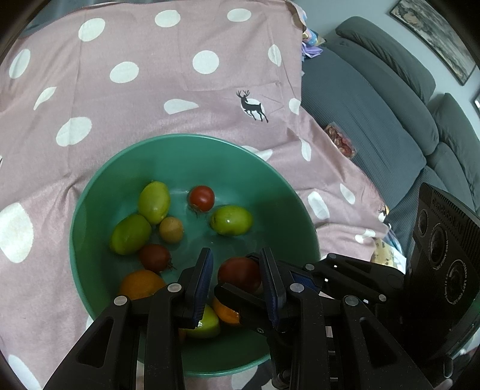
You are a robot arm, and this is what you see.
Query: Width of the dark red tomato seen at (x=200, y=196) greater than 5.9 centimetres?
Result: No
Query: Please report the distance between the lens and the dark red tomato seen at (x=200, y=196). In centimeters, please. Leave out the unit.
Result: 20.6
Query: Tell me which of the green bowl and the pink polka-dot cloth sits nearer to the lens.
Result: green bowl
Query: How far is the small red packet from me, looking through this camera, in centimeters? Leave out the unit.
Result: 47.2
